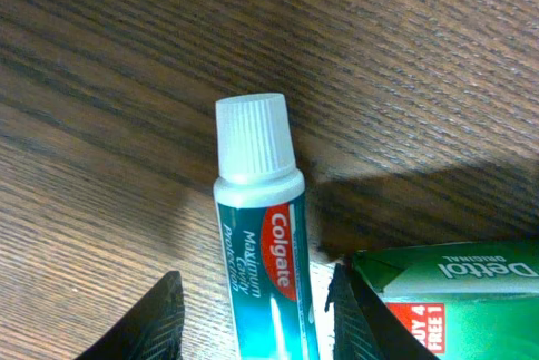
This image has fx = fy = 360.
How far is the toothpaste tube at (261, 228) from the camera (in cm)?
8.4
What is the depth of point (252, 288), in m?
0.082
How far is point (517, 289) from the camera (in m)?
0.079
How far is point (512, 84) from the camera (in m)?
0.094
